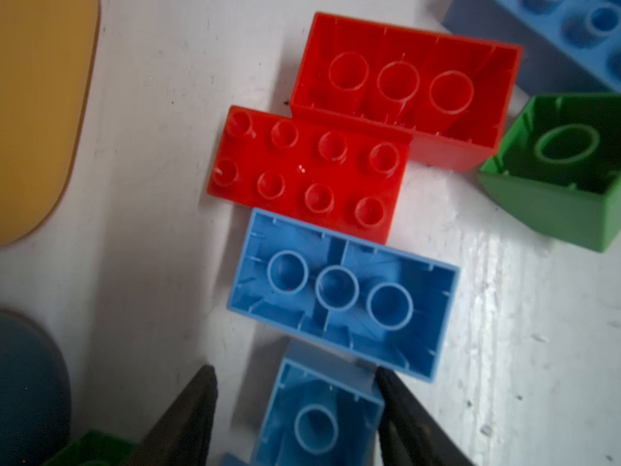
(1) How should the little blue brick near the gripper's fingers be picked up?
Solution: Gently, by two opposite sides
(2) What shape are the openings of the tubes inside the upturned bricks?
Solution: The tube openings are round.
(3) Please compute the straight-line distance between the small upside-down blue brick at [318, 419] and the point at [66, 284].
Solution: Around 120 millimeters, point to point.
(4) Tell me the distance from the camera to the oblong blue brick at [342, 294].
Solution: The camera is 86 millimeters from the oblong blue brick at [342, 294].
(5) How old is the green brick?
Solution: I can't tell the green brick's age from a photo.
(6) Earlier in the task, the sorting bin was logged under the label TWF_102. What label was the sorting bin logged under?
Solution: TWF_102
